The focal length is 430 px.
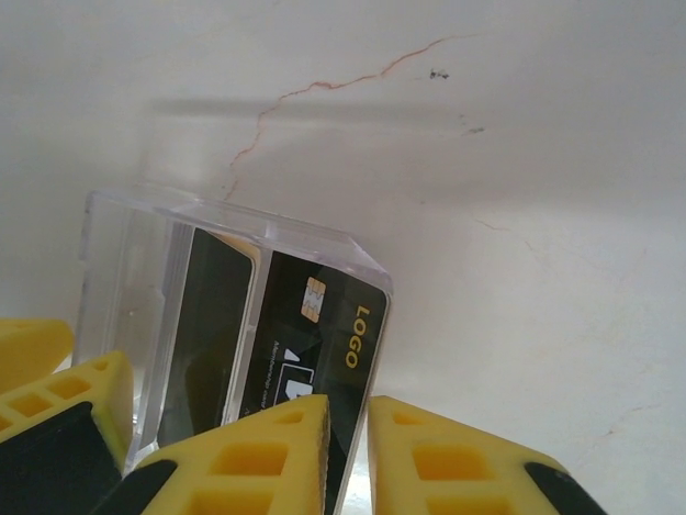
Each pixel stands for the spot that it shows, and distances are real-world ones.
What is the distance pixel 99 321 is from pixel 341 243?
116 mm

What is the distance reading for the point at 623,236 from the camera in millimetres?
147

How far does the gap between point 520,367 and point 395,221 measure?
2.78 inches

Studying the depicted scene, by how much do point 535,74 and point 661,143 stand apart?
47 mm

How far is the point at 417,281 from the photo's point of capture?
162 millimetres

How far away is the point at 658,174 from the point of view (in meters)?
0.143

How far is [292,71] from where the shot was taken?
16.4 cm

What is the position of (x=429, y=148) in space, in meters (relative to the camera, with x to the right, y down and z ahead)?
(0.031, -0.039, 0.157)

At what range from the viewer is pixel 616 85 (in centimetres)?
14.3

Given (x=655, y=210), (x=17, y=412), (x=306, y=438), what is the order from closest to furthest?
(x=306, y=438)
(x=17, y=412)
(x=655, y=210)

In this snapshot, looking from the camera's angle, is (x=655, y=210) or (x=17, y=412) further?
(x=655, y=210)

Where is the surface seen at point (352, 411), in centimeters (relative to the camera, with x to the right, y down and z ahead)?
(0.2, 3.7, 10.5)

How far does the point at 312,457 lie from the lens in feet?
0.216

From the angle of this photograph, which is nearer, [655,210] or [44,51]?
[655,210]

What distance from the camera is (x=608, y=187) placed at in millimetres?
146

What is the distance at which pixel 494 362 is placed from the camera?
159 mm

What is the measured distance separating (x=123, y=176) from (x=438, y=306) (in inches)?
5.53
